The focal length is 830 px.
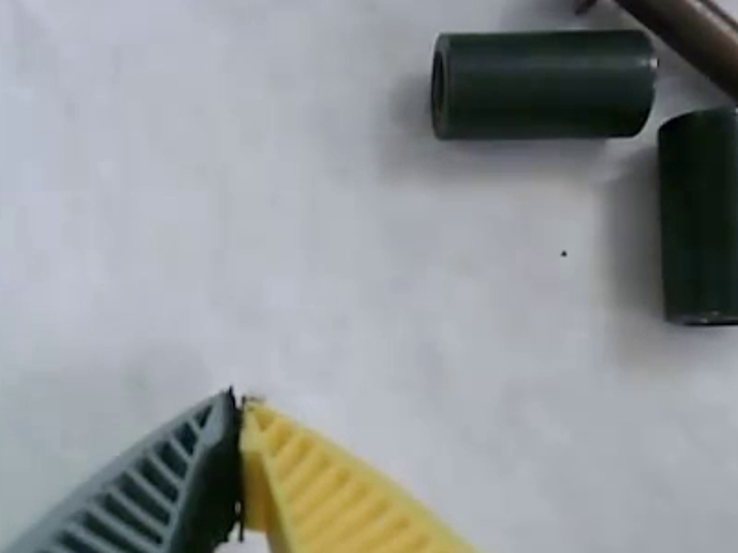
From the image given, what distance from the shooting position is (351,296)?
15.8cm

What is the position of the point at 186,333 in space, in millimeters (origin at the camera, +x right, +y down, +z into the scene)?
(-35, 11, 155)

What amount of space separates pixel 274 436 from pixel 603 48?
3.53 inches

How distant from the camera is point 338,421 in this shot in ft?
0.505

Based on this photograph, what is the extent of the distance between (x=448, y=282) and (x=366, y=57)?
0.155 ft

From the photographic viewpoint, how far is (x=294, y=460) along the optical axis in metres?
0.119

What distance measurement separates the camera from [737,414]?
15.9 cm

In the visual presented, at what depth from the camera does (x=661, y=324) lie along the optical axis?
0.161 metres

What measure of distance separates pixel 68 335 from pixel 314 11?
80 millimetres

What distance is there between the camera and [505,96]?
5.95 inches

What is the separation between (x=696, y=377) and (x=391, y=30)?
0.288ft

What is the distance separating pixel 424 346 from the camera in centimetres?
15.7

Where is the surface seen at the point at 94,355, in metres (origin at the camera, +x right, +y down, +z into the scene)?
(-0.052, 0.015, 0.153)

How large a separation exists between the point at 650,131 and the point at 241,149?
0.079 m

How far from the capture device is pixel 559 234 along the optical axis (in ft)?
0.531

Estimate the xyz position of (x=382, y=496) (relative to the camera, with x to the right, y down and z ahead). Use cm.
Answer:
(0.2, 3.0, 11.2)

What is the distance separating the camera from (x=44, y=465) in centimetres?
15.0

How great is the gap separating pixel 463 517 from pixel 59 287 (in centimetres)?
8.7
